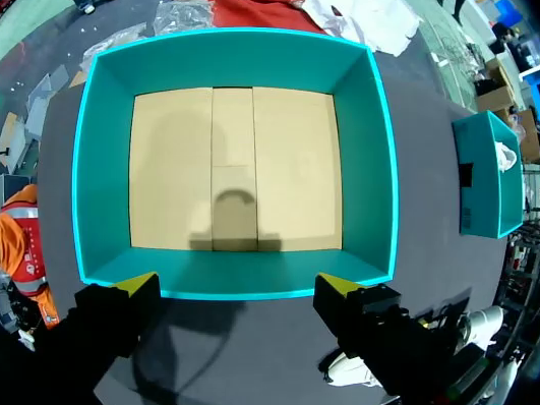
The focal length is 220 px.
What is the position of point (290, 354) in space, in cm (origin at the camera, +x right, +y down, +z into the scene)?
(4.9, 30.1, 35.0)

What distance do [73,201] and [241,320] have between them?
0.32 metres

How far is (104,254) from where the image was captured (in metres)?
0.22

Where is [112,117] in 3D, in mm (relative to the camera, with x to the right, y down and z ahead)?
(-226, -125, 233)

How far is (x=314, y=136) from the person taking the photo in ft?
1.11

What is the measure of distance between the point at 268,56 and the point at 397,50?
399mm

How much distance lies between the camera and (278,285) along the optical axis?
0.21 meters

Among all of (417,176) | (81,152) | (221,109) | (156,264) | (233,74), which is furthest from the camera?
(417,176)

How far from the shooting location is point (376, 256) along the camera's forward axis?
0.809 ft

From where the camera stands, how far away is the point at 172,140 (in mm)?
307

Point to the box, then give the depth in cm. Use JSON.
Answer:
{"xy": [229, 44], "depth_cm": 21.1}

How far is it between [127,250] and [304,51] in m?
0.39

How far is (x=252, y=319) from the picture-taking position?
13.27 inches

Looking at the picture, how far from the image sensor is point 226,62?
249mm

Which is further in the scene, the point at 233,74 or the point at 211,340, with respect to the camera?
the point at 211,340

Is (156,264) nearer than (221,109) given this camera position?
Yes

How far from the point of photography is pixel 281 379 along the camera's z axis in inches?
13.78

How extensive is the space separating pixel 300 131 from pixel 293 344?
1.271ft
